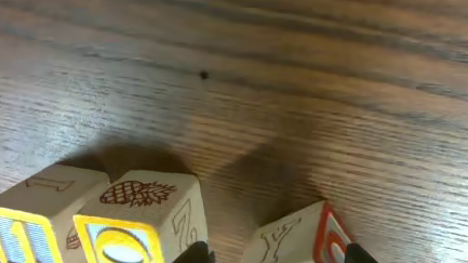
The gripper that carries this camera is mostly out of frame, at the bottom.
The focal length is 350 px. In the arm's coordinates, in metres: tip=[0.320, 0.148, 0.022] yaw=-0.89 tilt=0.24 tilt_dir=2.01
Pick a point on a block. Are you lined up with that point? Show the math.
Block: at (26, 214)
Going straight down, the gripper lands at: (296, 196)
Offset right in the picture ≈ -0.091 m
Offset up in the picture ≈ -0.005 m
Picture right, in the arm's axes = (cos(yaw), sin(yaw)) = (cos(-0.89), sin(-0.89)) = (0.629, -0.777)
Picture up, in the arm's axes = (-sin(yaw), cos(yaw)) = (0.777, 0.629)
Move = offset right · picture right + offset up · picture up = -0.091 · (0.629, -0.777) + (-0.005) · (0.777, 0.629) = (-0.061, 0.068) m
New position = tip + move = (0.320, 0.148) + (-0.061, 0.068) = (0.259, 0.216) m
Length of the move = √((-0.061)² + 0.068²) = 0.091 m
Lined up (within 0.02 m)? 0.091 ≥ 0.02, so no
